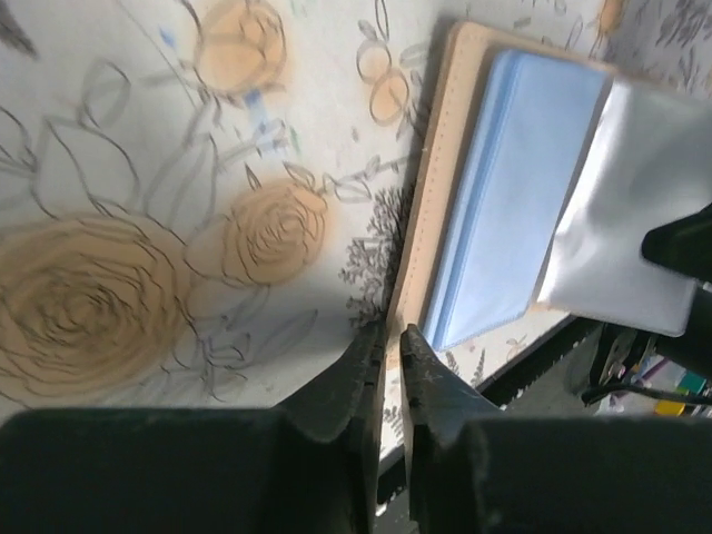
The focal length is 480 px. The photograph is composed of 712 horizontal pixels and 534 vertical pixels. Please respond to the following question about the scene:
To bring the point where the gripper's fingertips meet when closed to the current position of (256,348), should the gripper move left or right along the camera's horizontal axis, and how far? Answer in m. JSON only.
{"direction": "left", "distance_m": 0.036}

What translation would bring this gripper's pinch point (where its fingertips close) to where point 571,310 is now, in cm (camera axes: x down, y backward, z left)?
(-0.1, -5.7, -8.5)

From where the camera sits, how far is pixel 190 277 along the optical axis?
0.342ft

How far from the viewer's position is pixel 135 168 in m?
0.09

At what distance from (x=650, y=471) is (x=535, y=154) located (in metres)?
0.14

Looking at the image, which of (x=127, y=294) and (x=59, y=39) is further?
(x=127, y=294)

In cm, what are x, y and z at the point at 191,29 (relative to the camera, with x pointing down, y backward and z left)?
(-4.1, -8.4, 2.8)

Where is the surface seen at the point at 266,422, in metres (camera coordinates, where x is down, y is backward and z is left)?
(0.012, -0.036, 0.007)

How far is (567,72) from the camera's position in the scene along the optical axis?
14.6cm

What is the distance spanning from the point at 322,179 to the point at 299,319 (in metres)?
0.04

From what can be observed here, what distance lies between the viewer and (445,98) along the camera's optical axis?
12.4 cm

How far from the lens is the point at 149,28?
0.08m

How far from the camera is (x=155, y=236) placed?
3.77 inches

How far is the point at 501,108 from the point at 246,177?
76mm

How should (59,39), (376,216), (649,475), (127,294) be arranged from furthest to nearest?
(376,216), (127,294), (59,39), (649,475)

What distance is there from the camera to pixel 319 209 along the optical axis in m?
0.12

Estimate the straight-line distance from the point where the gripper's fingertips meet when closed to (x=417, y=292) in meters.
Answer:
0.02

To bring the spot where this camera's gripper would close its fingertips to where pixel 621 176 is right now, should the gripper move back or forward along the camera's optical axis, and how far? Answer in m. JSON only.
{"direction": "forward", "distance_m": 0.032}

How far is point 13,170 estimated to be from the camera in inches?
3.07

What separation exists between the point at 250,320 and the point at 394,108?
2.49 inches

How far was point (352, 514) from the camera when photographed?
68 millimetres

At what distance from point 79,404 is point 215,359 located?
1.11 inches

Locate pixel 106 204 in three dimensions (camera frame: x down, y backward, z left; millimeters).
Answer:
(-11, -88, 44)

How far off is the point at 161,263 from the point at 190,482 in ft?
0.24

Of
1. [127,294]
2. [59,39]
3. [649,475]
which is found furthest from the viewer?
[127,294]

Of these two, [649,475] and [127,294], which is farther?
[127,294]

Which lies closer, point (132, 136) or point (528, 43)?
point (132, 136)
